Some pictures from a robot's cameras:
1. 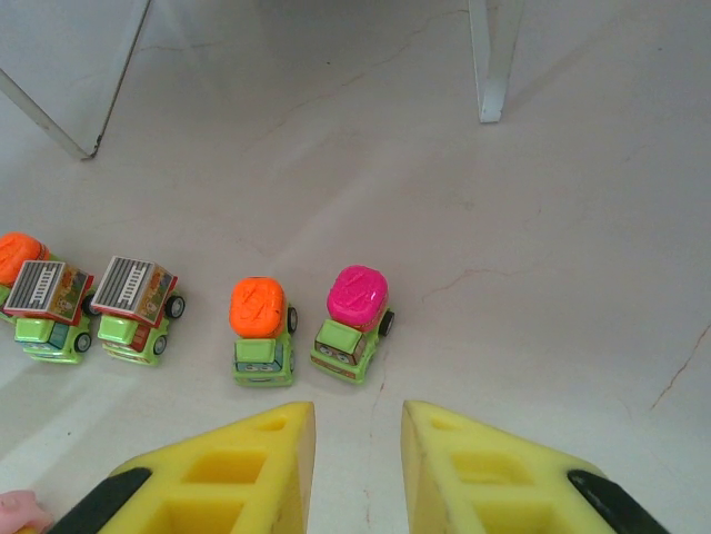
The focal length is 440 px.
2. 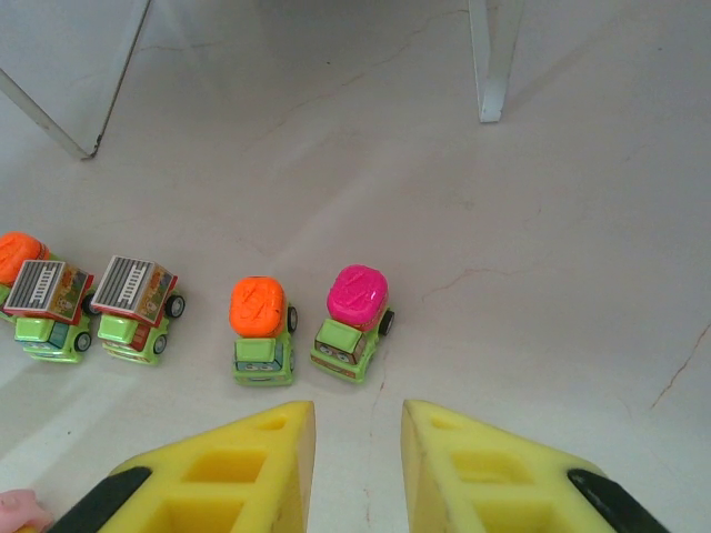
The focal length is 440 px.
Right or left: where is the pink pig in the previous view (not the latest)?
left
